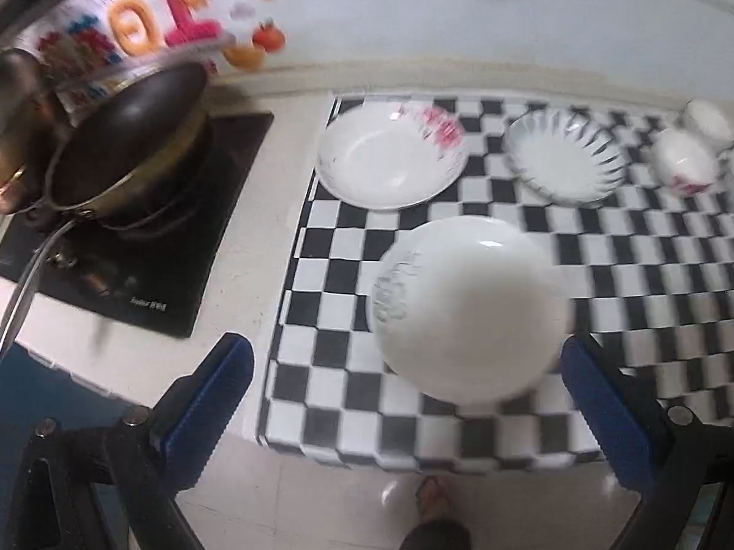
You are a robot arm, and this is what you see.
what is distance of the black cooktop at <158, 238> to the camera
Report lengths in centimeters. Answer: Looks like 46.1 centimeters.
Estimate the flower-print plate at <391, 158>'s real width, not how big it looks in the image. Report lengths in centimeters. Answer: Maybe 21.1 centimeters.
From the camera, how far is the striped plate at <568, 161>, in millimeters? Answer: The striped plate at <568, 161> sits about 501 millimeters away.
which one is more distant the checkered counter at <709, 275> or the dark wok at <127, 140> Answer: The dark wok is deeper.
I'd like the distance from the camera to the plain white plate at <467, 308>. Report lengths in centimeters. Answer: 38.8 centimeters from the camera.
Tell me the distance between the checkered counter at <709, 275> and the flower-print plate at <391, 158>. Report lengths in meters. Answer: Straight line: 0.478 meters.
